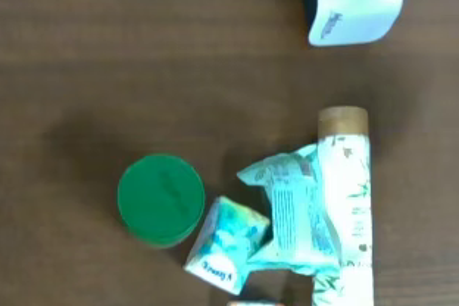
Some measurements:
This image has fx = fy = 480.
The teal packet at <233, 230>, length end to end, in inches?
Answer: My estimate is 2.9 in.
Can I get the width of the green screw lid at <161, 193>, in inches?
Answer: Just about 2.5 in.
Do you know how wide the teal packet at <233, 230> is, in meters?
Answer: Probably around 0.049 m.
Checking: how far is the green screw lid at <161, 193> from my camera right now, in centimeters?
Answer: Around 36.2 cm.
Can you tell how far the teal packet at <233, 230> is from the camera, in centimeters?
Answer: Estimated at 41.9 cm.
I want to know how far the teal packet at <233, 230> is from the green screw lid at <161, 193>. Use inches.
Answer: Just about 3.3 in.
